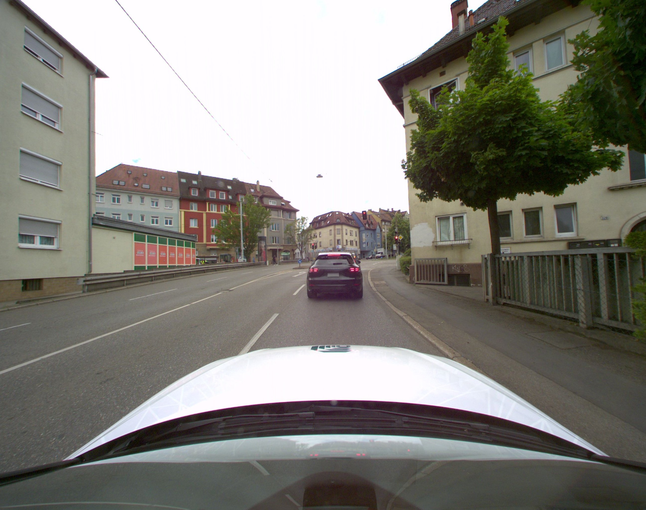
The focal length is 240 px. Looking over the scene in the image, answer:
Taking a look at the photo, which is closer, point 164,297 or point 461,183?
point 461,183

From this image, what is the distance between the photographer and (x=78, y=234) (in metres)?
12.7

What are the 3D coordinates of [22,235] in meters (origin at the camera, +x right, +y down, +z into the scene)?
(-13.22, -0.77, 10.48)

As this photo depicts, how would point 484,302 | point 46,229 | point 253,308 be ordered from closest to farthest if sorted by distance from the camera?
point 484,302 → point 253,308 → point 46,229

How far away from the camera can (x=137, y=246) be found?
16631mm

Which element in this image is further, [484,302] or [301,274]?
[301,274]

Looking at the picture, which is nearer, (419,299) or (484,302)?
(484,302)

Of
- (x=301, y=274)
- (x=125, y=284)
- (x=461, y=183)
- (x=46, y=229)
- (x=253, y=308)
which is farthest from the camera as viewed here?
(x=301, y=274)

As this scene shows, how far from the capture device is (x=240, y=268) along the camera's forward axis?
2905 cm

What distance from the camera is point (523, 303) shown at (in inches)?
193

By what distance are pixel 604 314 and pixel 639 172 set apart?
10.4m

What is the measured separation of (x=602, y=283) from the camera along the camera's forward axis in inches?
139

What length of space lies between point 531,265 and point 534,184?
1.83 metres

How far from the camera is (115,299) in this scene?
9.73 meters

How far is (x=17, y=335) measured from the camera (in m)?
5.14

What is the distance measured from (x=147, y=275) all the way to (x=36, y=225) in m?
5.15

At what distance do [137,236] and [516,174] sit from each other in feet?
67.4

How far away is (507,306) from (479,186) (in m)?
2.70

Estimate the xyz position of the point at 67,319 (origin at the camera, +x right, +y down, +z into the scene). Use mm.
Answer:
(-6932, 1733, 6447)

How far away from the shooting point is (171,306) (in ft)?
25.8

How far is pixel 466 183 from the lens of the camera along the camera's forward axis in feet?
17.7

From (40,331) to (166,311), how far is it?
2343 millimetres

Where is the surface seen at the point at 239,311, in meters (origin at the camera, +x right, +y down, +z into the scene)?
(-2.47, 1.60, 6.80)
